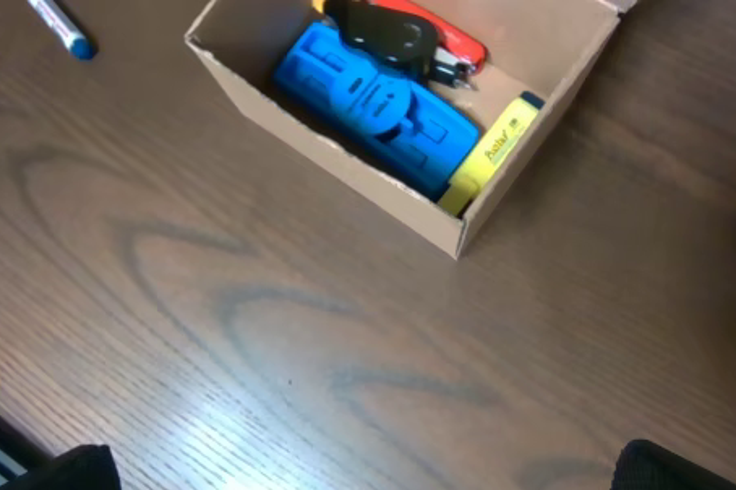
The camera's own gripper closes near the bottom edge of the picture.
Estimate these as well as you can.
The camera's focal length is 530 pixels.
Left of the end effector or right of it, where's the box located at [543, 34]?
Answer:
I'm going with right.
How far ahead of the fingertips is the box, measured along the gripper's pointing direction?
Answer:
Close to 27.9 cm.
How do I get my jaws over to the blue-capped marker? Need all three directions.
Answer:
Shift 22.7 cm left, 8.4 cm up and 37.2 cm forward.
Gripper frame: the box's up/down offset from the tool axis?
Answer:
It's 8.0 cm up.
